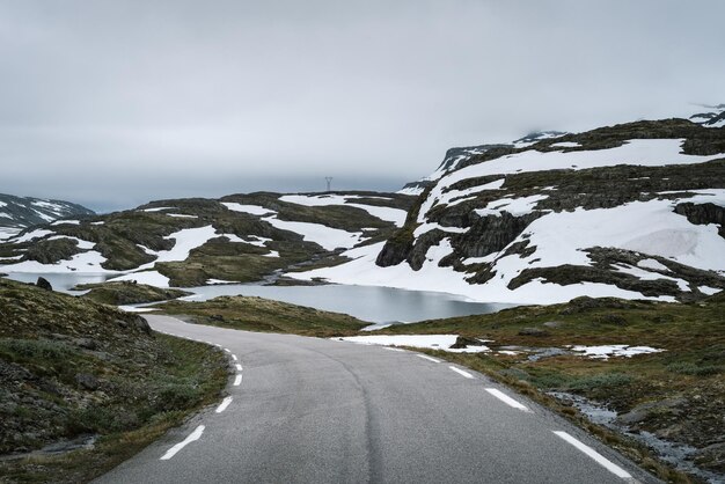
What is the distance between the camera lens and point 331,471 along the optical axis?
26.6 feet

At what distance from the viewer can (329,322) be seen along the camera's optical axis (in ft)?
251

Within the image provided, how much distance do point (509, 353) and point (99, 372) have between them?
26.3 m

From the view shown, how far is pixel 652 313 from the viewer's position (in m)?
56.6

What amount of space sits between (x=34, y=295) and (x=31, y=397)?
15.8 metres

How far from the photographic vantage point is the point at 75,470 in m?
9.34

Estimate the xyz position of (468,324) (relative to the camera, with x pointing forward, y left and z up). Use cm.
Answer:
(6181, -1257, -982)

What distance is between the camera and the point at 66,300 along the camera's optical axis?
29.3 m

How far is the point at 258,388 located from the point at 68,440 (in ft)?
17.7

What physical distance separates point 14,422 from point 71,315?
16358 millimetres

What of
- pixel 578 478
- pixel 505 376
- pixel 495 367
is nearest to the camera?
pixel 578 478

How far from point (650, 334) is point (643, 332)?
0.94m

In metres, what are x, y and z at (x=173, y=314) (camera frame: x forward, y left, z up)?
(67.94, 24.69, -9.44)

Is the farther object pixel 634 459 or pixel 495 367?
pixel 495 367

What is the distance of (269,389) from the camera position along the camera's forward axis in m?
15.9

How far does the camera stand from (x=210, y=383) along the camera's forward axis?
1797cm

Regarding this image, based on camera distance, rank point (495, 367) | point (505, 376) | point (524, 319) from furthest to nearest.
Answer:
point (524, 319), point (495, 367), point (505, 376)

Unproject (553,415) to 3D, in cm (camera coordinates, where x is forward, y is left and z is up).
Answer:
(1188, -434, -395)

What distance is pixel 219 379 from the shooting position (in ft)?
62.3

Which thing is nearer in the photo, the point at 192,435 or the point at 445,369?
the point at 192,435

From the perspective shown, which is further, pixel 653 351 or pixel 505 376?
pixel 653 351

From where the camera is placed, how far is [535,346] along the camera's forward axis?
132 ft

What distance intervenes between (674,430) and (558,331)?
39.1 metres
